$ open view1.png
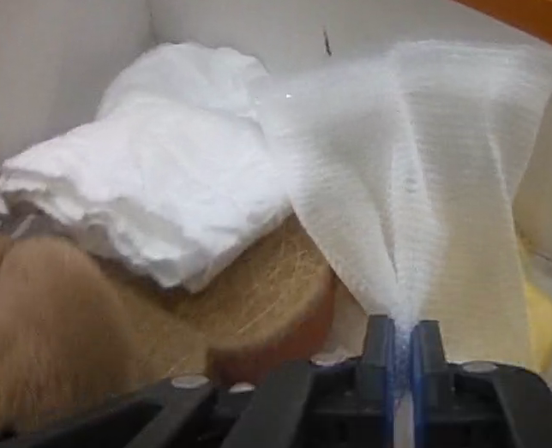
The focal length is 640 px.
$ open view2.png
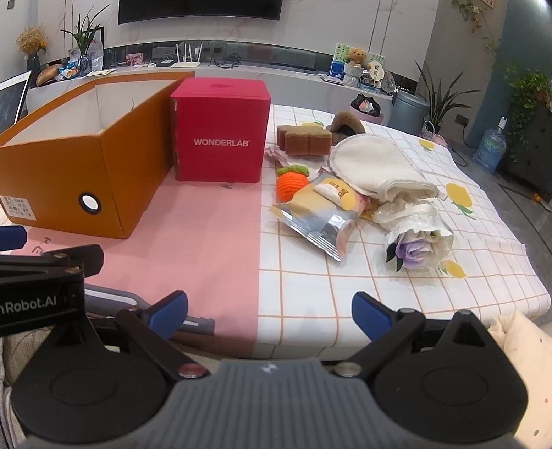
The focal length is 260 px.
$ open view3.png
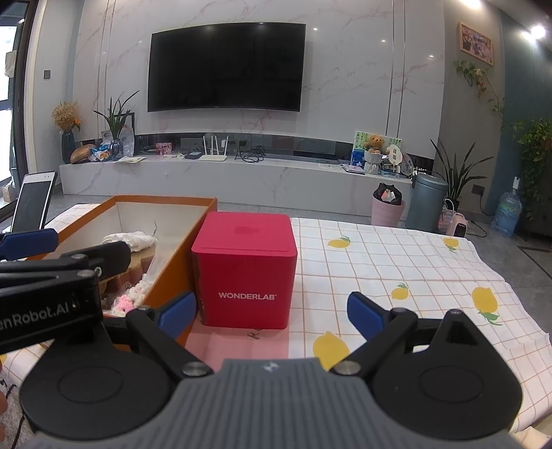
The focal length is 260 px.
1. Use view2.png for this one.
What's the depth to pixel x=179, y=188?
31.7 cm
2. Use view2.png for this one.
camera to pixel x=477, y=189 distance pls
48.7 cm
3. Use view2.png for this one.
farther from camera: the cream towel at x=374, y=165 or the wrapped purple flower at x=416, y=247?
The cream towel
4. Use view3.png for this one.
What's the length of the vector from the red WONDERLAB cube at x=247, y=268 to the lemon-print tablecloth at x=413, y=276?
34.0 cm
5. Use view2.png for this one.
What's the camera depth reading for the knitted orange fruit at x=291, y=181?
29.7 cm
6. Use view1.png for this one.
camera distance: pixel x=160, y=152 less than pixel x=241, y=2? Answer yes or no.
Yes
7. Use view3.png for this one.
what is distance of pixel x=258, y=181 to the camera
171.8 cm
